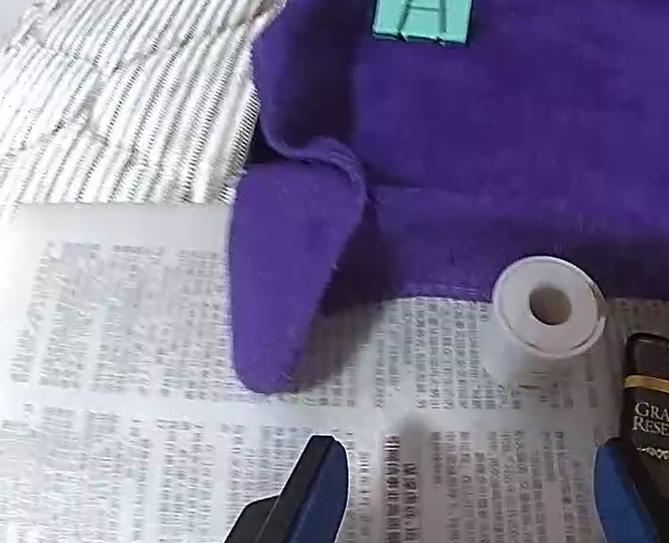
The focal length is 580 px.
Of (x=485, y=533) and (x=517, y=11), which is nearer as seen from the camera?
(x=485, y=533)

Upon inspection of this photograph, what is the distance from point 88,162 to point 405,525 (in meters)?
0.18

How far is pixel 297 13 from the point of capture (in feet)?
0.69

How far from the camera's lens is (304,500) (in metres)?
0.09

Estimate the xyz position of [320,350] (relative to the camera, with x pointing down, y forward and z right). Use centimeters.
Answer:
(2.3, 16.9, -0.5)

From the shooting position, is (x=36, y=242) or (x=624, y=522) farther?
(x=36, y=242)

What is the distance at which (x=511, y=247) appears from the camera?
15.3 cm

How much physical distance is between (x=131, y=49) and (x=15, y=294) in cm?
14.1

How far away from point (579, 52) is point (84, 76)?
240 mm

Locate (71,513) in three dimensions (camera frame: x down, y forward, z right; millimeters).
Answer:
(67, 145, -80)

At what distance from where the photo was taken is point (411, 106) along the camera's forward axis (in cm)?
21.9

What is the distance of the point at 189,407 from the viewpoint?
16.1 cm

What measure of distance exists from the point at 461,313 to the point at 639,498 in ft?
0.32

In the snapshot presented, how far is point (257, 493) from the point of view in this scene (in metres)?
0.15

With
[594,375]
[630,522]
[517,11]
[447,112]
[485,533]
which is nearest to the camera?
[630,522]

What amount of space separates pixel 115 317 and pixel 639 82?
237 mm

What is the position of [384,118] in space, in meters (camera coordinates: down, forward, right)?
(-0.059, 0.216, 0.018)

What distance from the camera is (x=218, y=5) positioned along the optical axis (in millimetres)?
281

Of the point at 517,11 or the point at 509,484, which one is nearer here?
the point at 509,484

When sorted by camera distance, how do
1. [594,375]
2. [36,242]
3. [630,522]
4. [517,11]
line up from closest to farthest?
[630,522] → [594,375] → [36,242] → [517,11]

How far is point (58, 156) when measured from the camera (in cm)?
22.6

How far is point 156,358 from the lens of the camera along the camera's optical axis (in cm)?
17.0

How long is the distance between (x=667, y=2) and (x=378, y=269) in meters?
0.24
